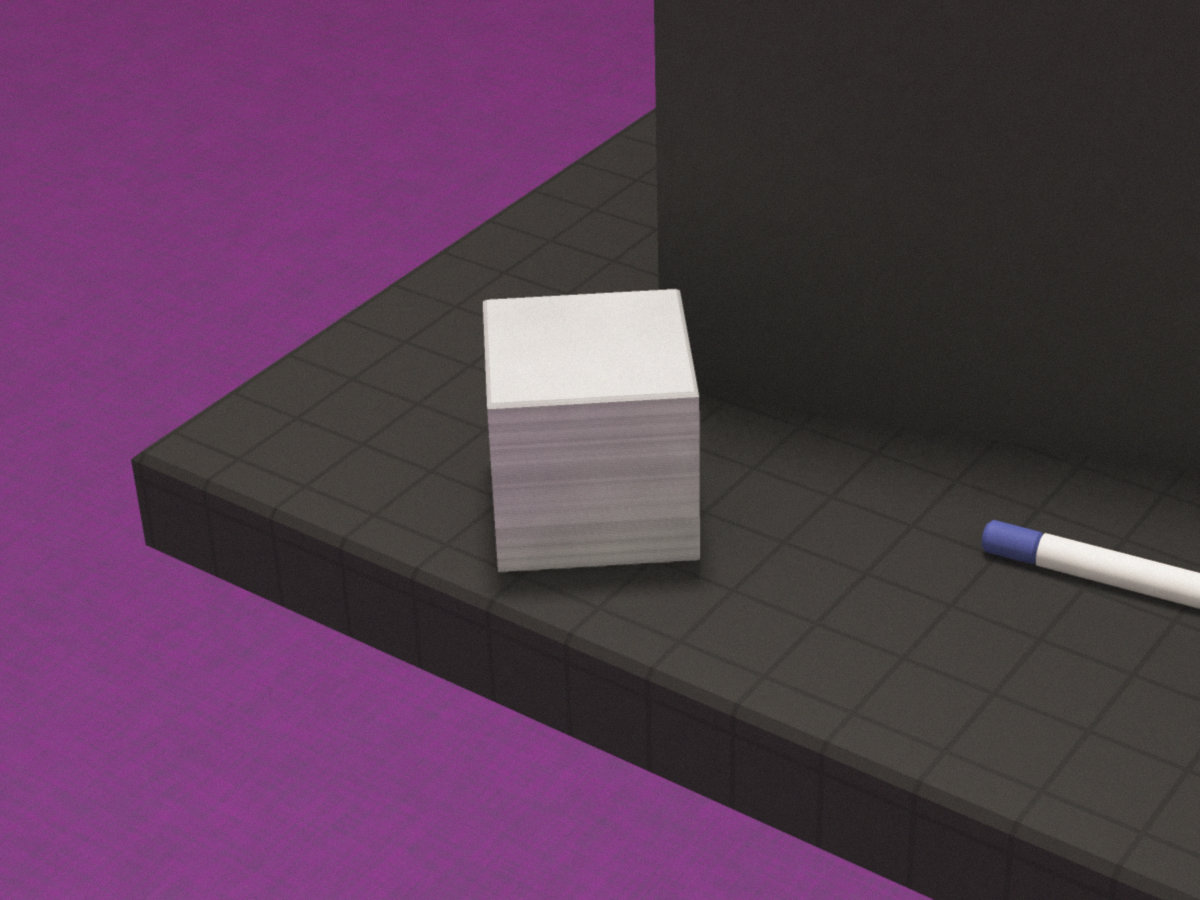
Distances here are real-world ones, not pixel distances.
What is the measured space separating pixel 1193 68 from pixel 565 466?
6.23 inches

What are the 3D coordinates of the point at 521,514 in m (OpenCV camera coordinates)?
(-0.017, 0.014, 0.510)

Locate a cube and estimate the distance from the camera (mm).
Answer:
[592,430], 498 mm

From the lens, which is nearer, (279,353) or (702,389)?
(702,389)

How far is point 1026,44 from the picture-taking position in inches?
19.67

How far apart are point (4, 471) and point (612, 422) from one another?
1440mm

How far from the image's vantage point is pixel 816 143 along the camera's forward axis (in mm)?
529

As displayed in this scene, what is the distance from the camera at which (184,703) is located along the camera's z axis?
5.284ft

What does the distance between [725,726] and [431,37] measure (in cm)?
211.9

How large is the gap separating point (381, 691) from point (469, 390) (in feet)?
3.46

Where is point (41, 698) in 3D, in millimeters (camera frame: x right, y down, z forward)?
(-391, 174, 1620)

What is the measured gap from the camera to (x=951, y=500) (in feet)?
1.76

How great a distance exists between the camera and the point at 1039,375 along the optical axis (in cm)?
54.4

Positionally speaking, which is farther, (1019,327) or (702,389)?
(702,389)

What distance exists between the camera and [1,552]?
5.787 feet

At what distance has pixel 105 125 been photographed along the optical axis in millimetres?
2371

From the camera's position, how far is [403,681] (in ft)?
5.33

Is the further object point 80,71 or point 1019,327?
point 80,71
